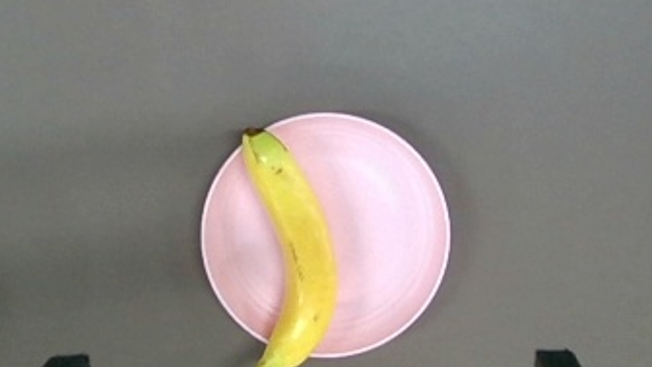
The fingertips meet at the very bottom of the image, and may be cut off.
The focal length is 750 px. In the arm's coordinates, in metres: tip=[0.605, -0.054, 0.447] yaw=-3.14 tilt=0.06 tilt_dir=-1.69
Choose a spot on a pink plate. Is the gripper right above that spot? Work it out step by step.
Pink plate: at (383, 200)
Spot straight below the gripper: (341, 137)
Offset right in the image ≈ 0.033 m
Offset up in the image ≈ -0.053 m
Image right, in the arm's axes = (cos(yaw), sin(yaw)) = (cos(-3.14), sin(-3.14)) = (-1.000, -0.002)
Image up, in the arm's axes = (-sin(yaw), cos(yaw)) = (0.002, -1.000)
Move = offset right × image right + offset up × image up = 0.033 × (-1.000, -0.002) + (-0.053) × (0.002, -1.000) = (-0.033, 0.053) m
Goal = tip + move = (0.605, -0.054) + (-0.033, 0.053) = (0.572, -0.001) m
Length of the move = √((-0.033)² + 0.053²) = 0.062 m
Lined up (within 0.02 m)? 0.062 ≥ 0.02, so no
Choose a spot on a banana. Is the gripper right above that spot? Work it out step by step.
Banana: at (309, 303)
Spot straight below the gripper: (341, 137)
Offset right in the image ≈ -0.026 m
Offset up in the image ≈ -0.127 m
Image right, in the arm's axes = (cos(yaw), sin(yaw)) = (cos(-3.14), sin(-3.14)) = (-1.000, -0.002)
Image up, in the arm's axes = (-sin(yaw), cos(yaw)) = (0.002, -1.000)
Move = offset right × image right + offset up × image up = -0.026 × (-1.000, -0.002) + (-0.127) × (0.002, -1.000) = (0.026, 0.127) m
Goal = tip + move = (0.605, -0.054) + (0.026, 0.127) = (0.631, 0.073) m
Length of the move = √(0.026² + 0.127²) = 0.130 m
Lined up (within 0.02 m)? 0.130 ≥ 0.02, so no
